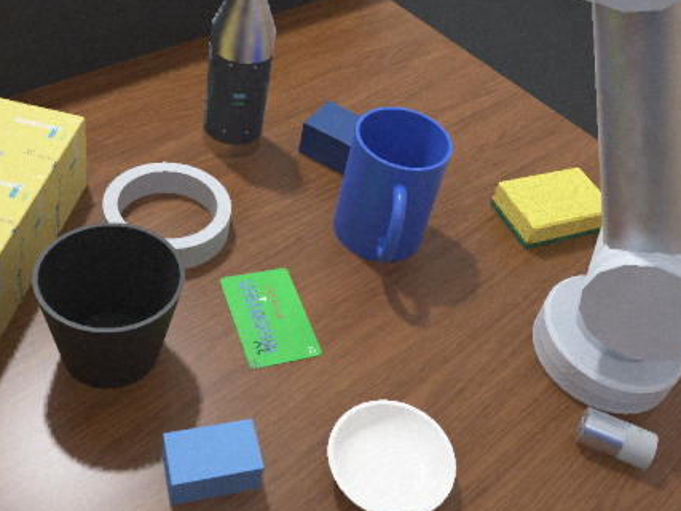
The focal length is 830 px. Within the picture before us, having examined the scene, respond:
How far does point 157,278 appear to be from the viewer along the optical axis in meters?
0.568

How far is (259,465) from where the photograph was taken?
1.681ft

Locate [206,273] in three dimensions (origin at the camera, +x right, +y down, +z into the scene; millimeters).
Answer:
(-102, 14, 642)

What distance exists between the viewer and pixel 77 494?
507 millimetres

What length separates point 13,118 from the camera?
0.620 meters

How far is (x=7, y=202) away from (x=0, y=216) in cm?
1.4

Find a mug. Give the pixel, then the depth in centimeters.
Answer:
(391, 182), 62.2 centimeters

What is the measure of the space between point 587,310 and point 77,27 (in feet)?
1.650

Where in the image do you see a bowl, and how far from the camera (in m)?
(391,459), 0.555 m

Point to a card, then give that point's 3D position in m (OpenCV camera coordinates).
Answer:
(270,318), at (-0.052, 0.046, 0.622)

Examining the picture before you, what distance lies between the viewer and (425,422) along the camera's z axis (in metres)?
0.561

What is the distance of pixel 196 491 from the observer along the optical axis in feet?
1.668

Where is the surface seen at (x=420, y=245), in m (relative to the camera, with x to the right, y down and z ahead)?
(0.068, -0.009, 0.705)

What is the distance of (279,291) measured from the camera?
64.1cm

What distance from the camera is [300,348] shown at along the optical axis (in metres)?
0.608
